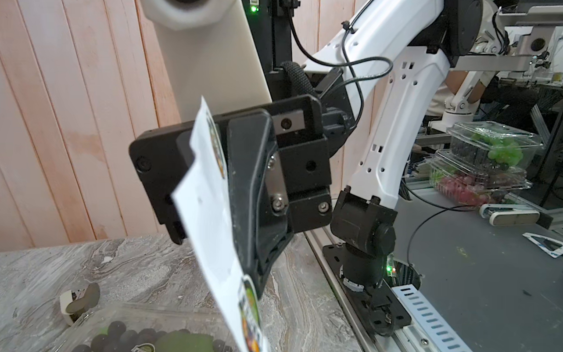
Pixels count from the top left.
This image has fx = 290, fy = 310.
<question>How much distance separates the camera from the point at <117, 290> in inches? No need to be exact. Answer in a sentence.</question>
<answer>The distance from the camera to the point at <117, 290> is 18 inches.</answer>
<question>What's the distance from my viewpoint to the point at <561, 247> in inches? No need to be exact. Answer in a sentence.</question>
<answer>Along the camera's viewing axis, the point at <561, 247> is 21 inches out.</answer>
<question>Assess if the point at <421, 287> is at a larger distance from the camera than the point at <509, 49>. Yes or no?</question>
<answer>no</answer>
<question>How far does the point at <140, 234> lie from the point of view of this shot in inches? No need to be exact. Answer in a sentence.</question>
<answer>Relative to the camera, the point at <140, 234> sits at a depth of 27 inches.</answer>
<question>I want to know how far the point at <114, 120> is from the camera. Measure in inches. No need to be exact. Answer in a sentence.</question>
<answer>The point at <114, 120> appears at a camera distance of 24 inches.</answer>
